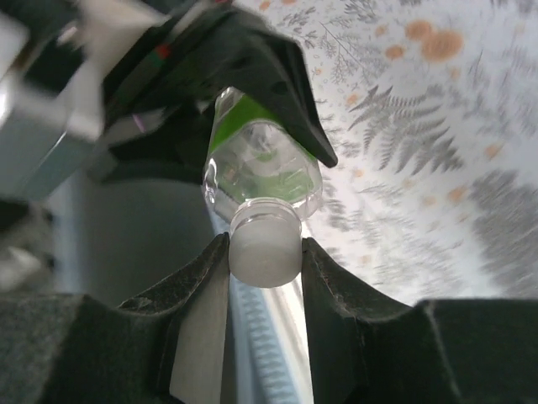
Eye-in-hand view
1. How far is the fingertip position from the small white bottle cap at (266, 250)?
1.3 centimeters
